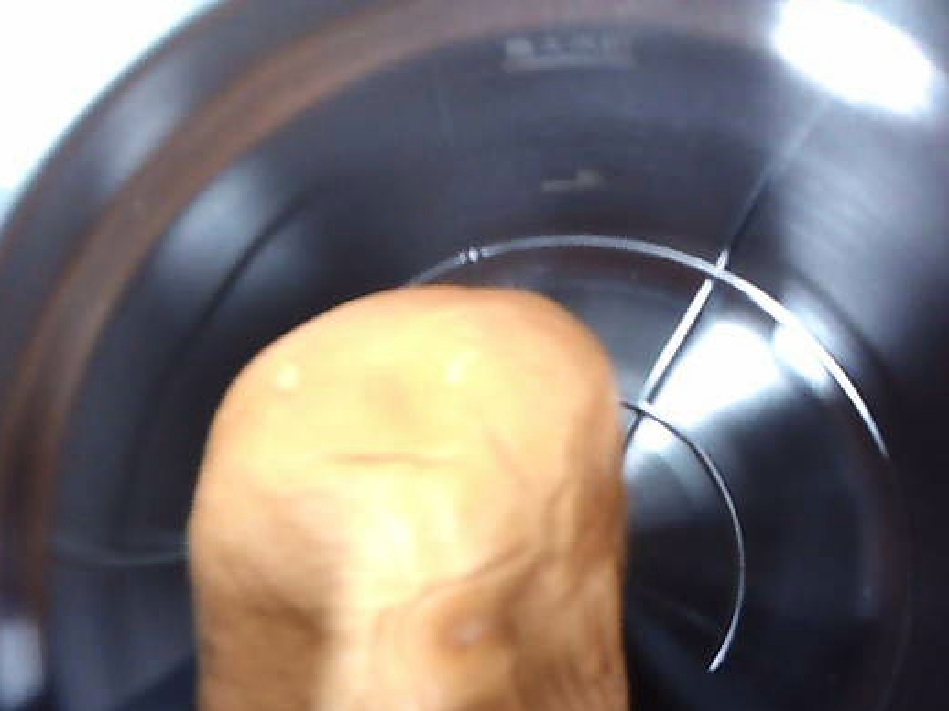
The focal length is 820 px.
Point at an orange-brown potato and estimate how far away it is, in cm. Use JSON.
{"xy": [409, 512], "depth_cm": 7.5}
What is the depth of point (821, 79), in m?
0.102
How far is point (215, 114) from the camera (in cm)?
9.6
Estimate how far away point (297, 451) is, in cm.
7.9
